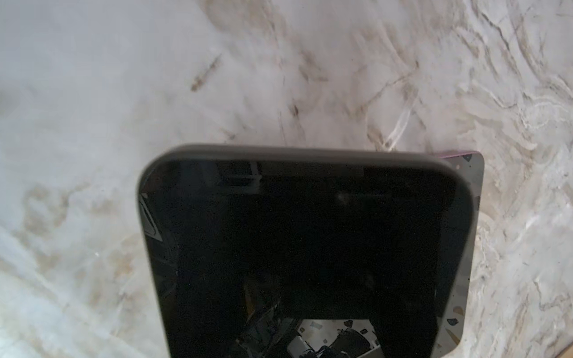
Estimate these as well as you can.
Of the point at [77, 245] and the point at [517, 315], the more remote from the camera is the point at [517, 315].
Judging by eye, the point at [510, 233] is 25 cm from the camera.
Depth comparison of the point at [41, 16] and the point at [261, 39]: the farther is the point at [261, 39].
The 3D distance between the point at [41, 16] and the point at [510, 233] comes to 32 cm.
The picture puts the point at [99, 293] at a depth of 12 cm.
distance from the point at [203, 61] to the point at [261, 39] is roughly 3 cm
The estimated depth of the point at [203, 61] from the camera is 13 cm.
